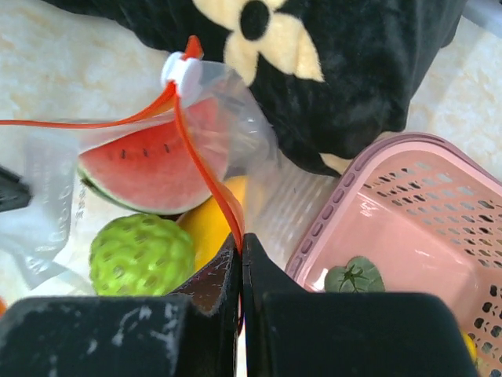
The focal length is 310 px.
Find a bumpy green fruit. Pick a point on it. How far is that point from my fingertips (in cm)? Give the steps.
Where the fingertips would meet: pixel (243, 232), depth ≈ 14.9 cm
Bumpy green fruit: pixel (142, 253), depth ≈ 20.5 cm
Ahead = object depth − fingertip depth = 20.5 − 14.9 = 5.6 cm
Right of the fingertips ≈ -6.9 cm
Down from the fingertips ≈ 2.1 cm
Total distance = √(ahead² + right² + down²) = √(5.6² + (-6.9)² + 2.1²) = 9.1 cm
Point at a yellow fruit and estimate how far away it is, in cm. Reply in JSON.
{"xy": [205, 223], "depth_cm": 25.5}
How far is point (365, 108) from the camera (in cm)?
29.3
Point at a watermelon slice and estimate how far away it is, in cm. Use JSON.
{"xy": [145, 172], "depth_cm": 24.1}
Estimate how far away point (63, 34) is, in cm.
41.6
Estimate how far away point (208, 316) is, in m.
0.04
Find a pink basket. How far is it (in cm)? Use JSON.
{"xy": [413, 207], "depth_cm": 36.8}
